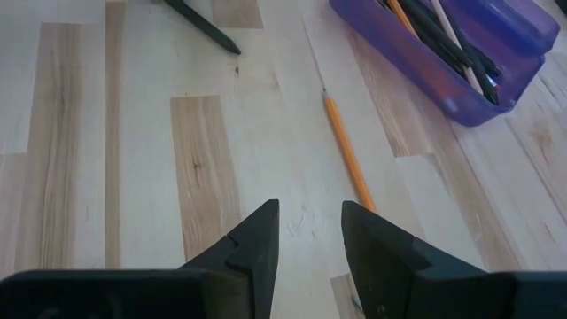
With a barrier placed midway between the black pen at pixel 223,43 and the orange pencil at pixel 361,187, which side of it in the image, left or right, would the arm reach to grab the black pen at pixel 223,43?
left
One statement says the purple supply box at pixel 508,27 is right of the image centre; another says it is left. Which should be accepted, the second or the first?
the first
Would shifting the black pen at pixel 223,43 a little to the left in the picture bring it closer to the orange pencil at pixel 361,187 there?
no
